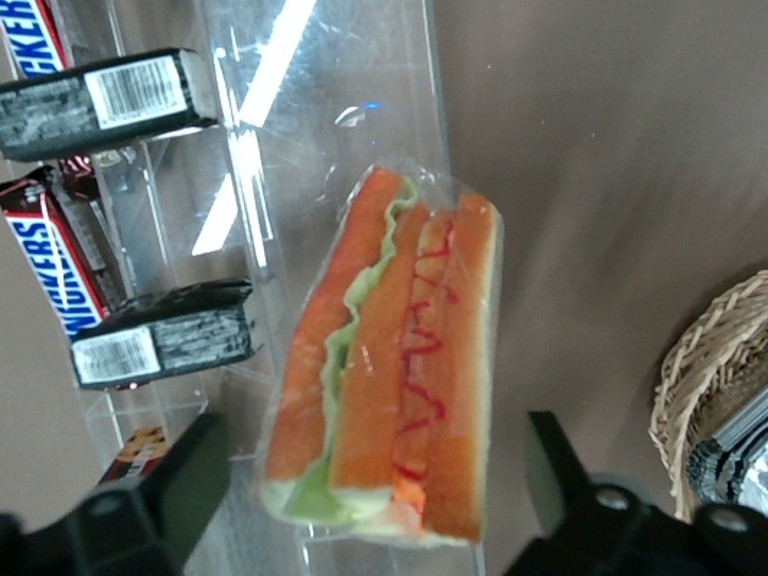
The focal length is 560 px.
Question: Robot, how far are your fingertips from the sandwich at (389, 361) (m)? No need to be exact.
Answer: 0.04 m

